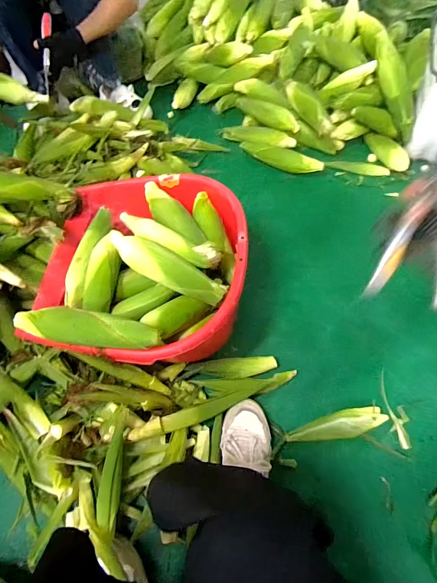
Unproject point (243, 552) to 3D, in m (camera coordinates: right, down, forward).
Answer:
(0.038, 0.409, 0.483)

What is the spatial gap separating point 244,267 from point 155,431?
1.215ft

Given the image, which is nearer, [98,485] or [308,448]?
[98,485]

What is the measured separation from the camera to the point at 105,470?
588 mm

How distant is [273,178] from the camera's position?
1059 mm

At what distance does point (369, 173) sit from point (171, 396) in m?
0.907

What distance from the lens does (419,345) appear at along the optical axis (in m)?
0.752

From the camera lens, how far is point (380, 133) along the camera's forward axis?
102.7cm

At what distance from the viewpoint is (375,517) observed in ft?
1.989

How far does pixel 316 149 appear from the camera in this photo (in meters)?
1.080

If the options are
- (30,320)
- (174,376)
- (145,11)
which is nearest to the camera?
(30,320)

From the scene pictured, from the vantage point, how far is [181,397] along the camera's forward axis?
2.271 feet

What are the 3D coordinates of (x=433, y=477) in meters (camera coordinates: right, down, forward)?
(0.423, 0.369, 0.626)

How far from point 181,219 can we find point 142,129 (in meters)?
0.505

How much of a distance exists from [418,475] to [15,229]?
0.985 meters

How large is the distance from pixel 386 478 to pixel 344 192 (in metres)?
0.779

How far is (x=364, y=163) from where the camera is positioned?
1.058m

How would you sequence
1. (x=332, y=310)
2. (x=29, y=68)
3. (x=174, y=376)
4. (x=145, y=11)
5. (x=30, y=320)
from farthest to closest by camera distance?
(x=145, y=11)
(x=29, y=68)
(x=332, y=310)
(x=174, y=376)
(x=30, y=320)

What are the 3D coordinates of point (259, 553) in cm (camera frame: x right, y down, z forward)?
(6.2, 40.5, 47.9)

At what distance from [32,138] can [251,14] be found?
2.837 feet

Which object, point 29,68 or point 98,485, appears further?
point 29,68

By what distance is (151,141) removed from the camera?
102.4 centimetres

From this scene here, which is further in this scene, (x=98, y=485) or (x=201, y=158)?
(x=201, y=158)
